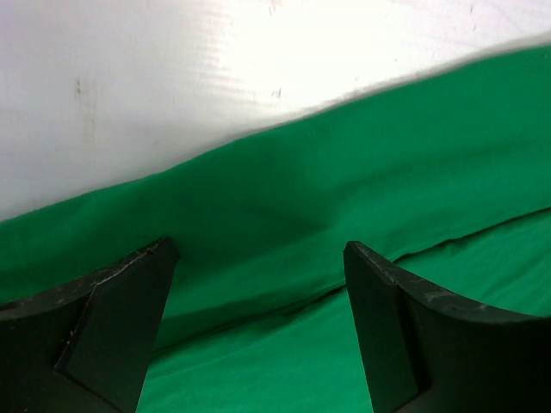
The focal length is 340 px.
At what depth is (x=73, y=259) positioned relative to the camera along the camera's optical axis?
0.440 feet

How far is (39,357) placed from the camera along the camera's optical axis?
0.066m

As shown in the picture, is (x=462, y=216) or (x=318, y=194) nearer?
(x=318, y=194)

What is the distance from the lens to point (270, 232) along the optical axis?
0.156m

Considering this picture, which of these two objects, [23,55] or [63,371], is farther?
[23,55]

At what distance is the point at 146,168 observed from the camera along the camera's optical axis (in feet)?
0.454

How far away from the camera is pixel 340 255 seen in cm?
17.4

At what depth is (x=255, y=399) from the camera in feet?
0.668

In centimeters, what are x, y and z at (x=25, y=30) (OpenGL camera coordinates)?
(-8.1, 6.0, -11.2)

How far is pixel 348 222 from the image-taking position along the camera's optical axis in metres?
0.167

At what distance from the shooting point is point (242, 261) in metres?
0.157

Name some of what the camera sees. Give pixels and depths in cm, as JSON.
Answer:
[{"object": "green shirt", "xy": [387, 172], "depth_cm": 16.4}]

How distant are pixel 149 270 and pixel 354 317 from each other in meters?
0.080

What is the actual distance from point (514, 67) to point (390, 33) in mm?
69

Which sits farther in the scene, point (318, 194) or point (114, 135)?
point (318, 194)

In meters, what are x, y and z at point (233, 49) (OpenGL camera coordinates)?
(-0.014, 0.062, -0.130)

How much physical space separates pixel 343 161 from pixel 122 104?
0.095 m

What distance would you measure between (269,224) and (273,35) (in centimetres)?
7.8
